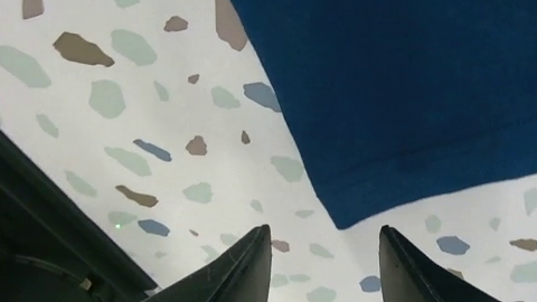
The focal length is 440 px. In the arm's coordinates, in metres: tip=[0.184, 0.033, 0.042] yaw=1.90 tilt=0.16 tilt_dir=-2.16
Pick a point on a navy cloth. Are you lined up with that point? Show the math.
Navy cloth: at (449, 49)
Where the gripper would land: (333, 164)
Gap right in the image ≈ 0.036 m
Gap up in the image ≈ 0.052 m
Image right, in the arm's axes = (cos(yaw), sin(yaw)) = (cos(1.90), sin(1.90)) = (-0.323, 0.946)
Image up, in the arm's axes = (-sin(yaw), cos(yaw)) = (-0.946, -0.323)
Move = gap right × image right + gap up × image up = 0.036 × (-0.323, 0.946) + 0.052 × (-0.946, -0.323) = (-0.061, 0.017) m
New position = tip + move = (0.184, 0.033) + (-0.061, 0.017) = (0.123, 0.050) m
Length of the move = √((-0.061)² + 0.017²) = 0.063 m
Lined up (within 0.02 m)? 0.063 ≥ 0.02, so no
